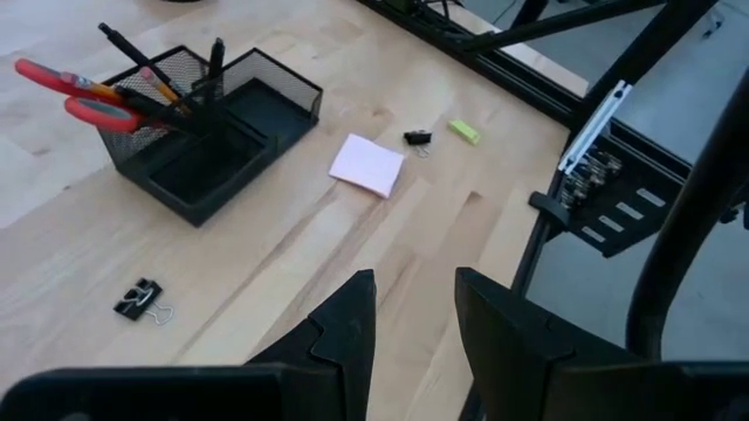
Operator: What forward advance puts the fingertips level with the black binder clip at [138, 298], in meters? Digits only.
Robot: 0.166
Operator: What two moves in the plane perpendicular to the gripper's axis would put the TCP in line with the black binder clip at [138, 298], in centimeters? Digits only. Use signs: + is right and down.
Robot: (-20.5, 11.3)
